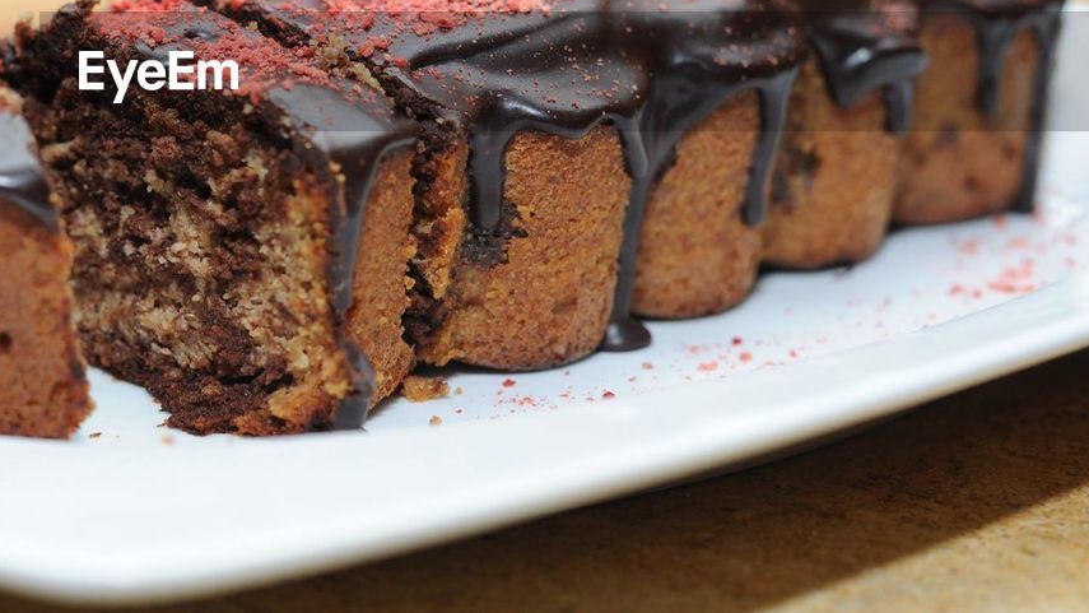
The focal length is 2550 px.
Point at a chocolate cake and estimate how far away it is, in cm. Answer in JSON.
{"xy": [527, 139], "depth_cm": 51.3}
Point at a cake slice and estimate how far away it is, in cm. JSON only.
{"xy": [226, 217], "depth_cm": 49.0}
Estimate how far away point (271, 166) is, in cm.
47.9
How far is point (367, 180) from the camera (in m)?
0.47
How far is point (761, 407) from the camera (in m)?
0.43
